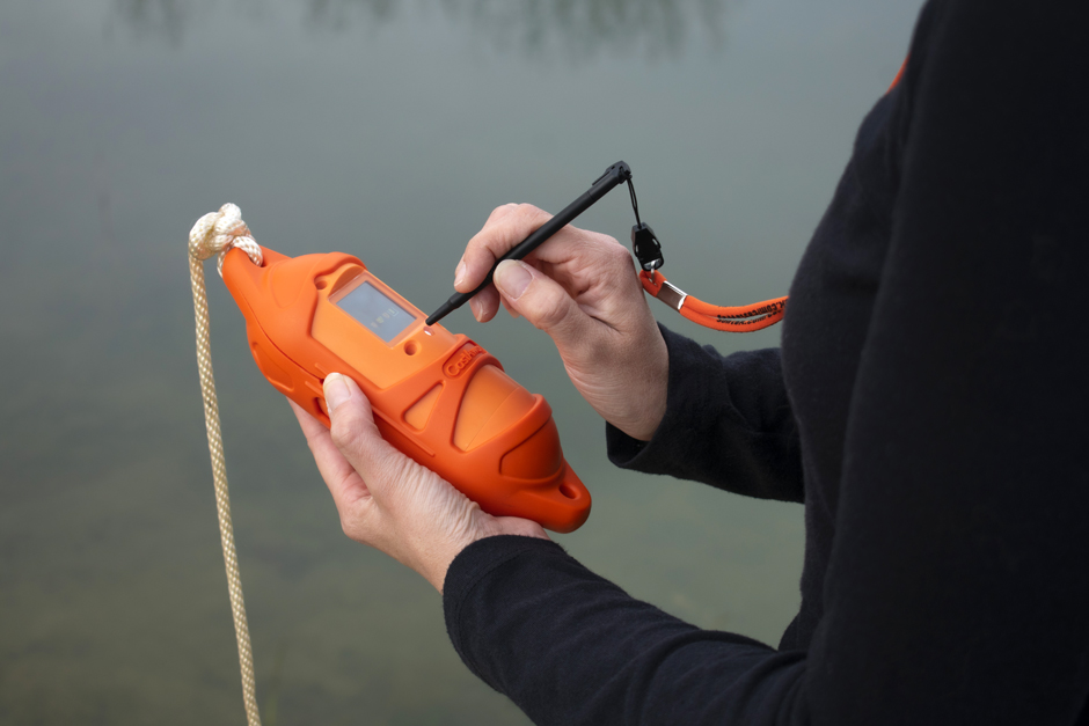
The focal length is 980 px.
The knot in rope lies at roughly 46.5 centimetres from the camera.
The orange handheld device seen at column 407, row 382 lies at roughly 43.4 centimetres from the camera.
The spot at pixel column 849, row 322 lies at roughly 27.9 centimetres from the camera.
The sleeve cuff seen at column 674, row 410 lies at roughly 44.1 centimetres from the camera.
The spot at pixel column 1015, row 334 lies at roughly 22.9 centimetres from the camera.
